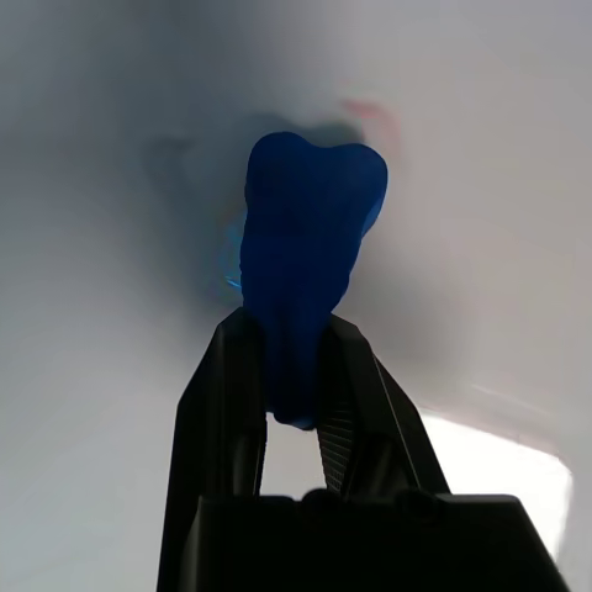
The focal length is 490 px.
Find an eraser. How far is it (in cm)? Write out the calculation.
Location: (311, 233)
Edges: (278, 419), (322, 146)
Span in pixels = √((322 − 278)² + (419 − 146)²) = 277 px
Physical span ≈ 7.0 cm
Depth = focal length × physical span ÷ span in pixels = 490 × 7.0 ÷ 277 = 12.4 cm
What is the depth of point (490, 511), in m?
0.07
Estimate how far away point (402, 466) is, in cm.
8.2
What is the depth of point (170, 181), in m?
0.15
